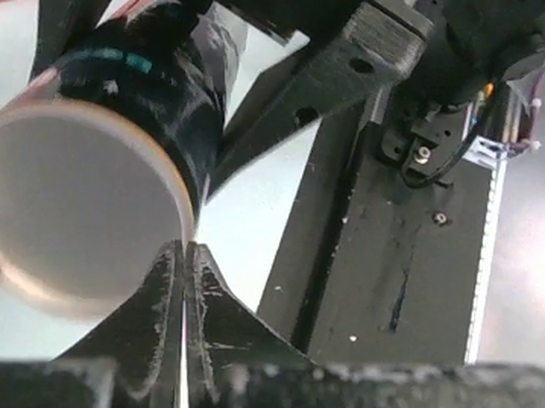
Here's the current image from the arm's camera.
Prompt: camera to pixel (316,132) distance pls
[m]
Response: The depth is 0.502 metres.

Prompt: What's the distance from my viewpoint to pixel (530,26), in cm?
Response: Around 42.8 centimetres.

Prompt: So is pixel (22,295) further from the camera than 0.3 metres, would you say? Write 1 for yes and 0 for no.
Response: 0

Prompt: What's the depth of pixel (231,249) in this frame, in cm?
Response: 43.6 centimetres.

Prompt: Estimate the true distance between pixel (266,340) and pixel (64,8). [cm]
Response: Best guess: 14.8 centimetres.

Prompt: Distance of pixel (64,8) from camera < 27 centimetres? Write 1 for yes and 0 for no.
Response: 1

